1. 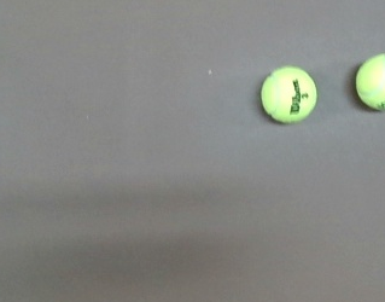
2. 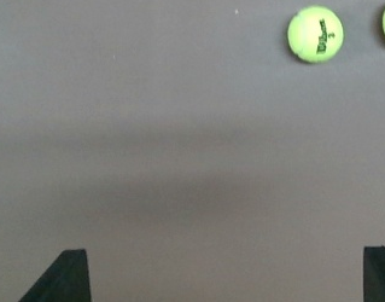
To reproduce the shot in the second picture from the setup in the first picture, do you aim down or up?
down

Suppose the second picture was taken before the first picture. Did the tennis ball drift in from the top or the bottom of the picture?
the top

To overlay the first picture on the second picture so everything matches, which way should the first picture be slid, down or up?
up

